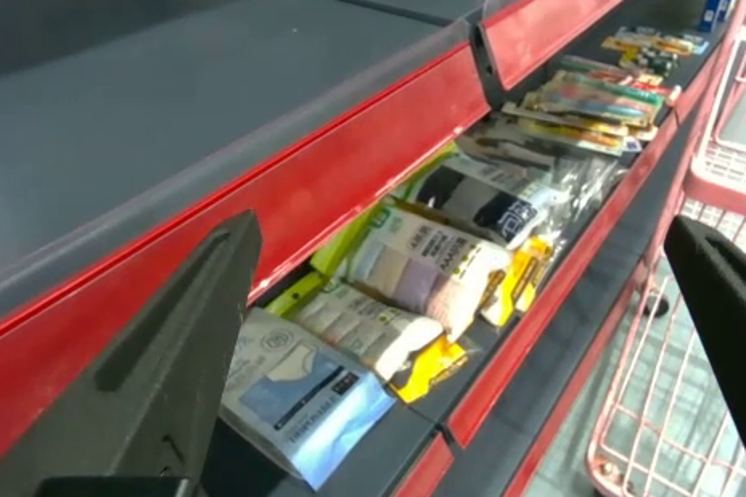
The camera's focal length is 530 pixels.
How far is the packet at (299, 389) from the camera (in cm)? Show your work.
Real span: about 12.5 cm
Endpoints: (260, 449), (328, 347)
Span in the image = sqrt((328 - 260)^2 + (449 - 347)^2) = 123 px
Depth = focal length * real span / span in the image = 530 * 12.5 / 123 = 53.9 cm
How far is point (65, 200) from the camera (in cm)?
17.3
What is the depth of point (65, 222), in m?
0.163
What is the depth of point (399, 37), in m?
0.264
